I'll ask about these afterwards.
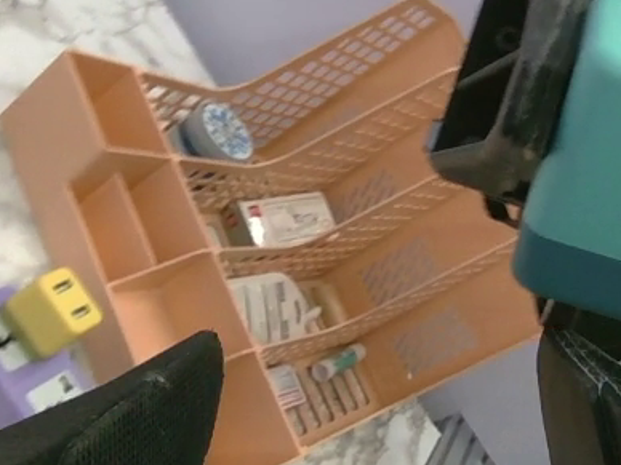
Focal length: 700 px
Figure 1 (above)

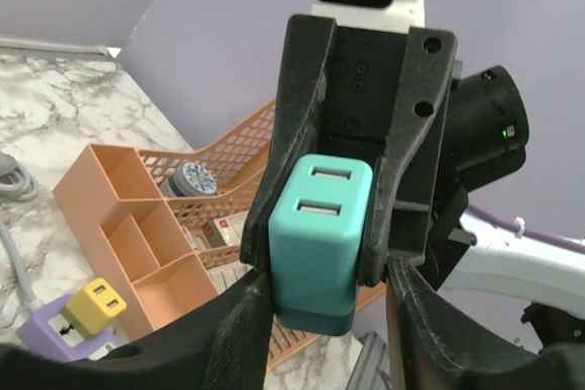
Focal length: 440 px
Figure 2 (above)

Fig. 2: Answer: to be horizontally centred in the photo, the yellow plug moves right.
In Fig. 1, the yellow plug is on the left.
